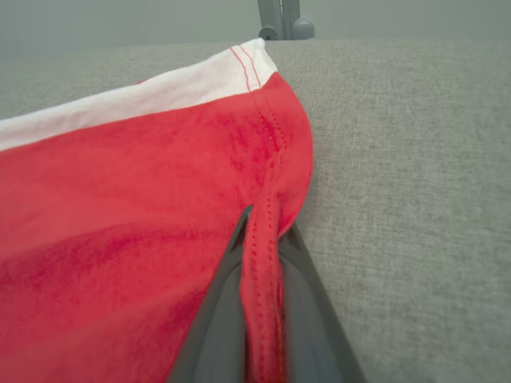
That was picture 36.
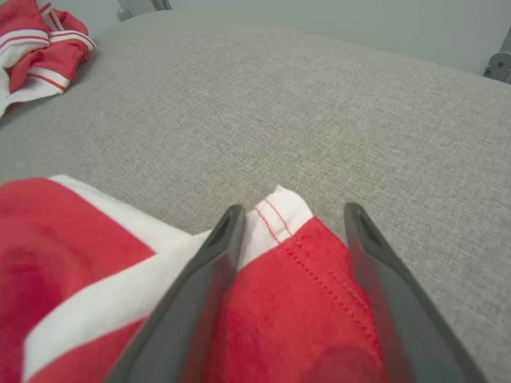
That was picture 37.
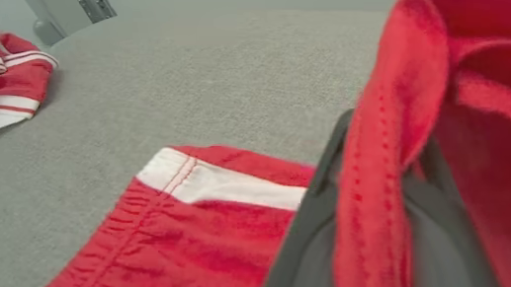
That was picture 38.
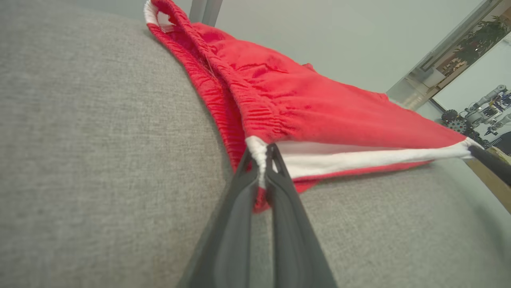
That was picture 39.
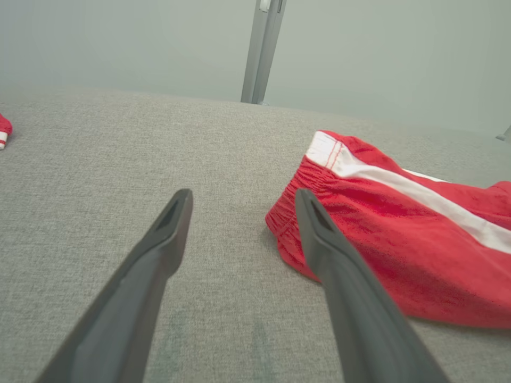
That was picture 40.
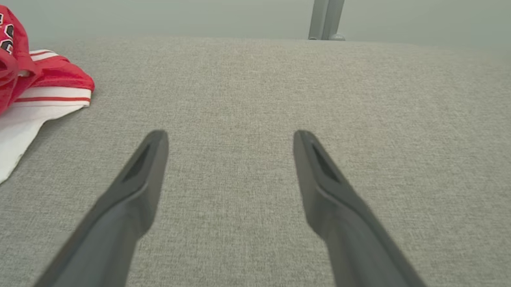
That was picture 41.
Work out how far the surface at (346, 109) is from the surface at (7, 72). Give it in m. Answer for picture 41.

0.270 meters.

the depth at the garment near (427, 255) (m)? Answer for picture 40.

0.159 meters.

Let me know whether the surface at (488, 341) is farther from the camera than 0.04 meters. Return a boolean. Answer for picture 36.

True

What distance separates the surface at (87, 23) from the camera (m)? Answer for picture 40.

0.525 meters.

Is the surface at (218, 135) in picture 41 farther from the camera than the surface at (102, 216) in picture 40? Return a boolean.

True

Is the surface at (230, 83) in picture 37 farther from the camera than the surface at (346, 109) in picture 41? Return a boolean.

False

